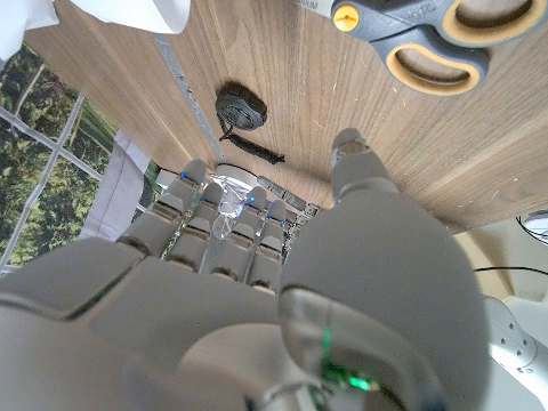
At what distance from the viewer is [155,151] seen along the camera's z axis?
62.2cm

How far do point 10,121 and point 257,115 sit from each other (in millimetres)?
378

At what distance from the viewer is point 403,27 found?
17.2cm

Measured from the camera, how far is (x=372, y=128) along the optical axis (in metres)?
0.29

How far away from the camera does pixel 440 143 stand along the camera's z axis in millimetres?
277

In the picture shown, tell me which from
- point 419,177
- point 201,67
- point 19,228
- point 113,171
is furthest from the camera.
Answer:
point 113,171

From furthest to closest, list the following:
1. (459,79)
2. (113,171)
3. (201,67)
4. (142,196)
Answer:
(142,196) → (113,171) → (201,67) → (459,79)

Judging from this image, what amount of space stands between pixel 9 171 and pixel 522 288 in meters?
1.76

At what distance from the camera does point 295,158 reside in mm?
413

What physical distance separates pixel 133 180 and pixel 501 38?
2.309ft

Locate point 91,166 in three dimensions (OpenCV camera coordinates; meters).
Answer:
(-0.380, -0.075, 0.510)

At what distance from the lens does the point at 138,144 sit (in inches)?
24.62

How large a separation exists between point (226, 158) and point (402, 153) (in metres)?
0.32

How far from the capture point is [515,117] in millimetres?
220

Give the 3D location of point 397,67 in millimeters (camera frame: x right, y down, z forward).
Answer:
(94, -97, 203)

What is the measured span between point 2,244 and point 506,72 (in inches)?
24.59

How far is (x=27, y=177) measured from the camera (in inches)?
15.34

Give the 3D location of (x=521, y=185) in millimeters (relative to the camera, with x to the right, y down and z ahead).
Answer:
(270, -20, 296)

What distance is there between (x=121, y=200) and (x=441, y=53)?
662 mm

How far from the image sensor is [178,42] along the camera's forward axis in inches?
10.47

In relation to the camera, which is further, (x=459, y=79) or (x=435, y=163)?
(x=435, y=163)

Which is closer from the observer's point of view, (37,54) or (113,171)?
(37,54)
